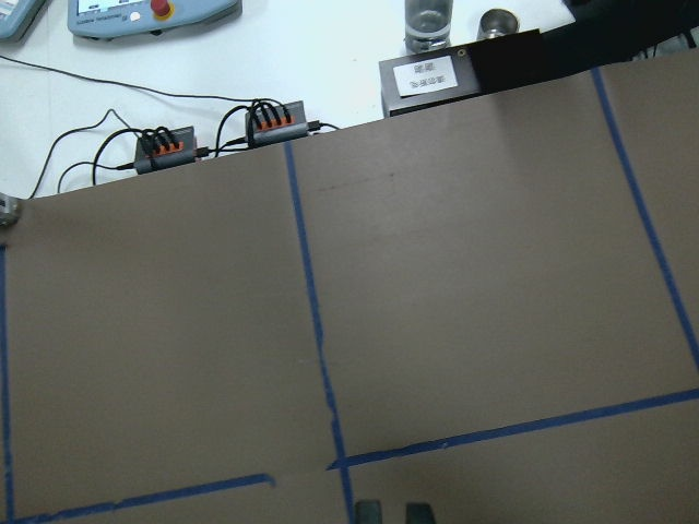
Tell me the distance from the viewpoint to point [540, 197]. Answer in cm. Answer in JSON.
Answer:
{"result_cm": 60.3}
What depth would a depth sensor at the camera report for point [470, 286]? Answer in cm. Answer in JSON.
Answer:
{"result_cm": 58.5}
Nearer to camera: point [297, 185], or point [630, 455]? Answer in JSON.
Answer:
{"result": "point [630, 455]"}
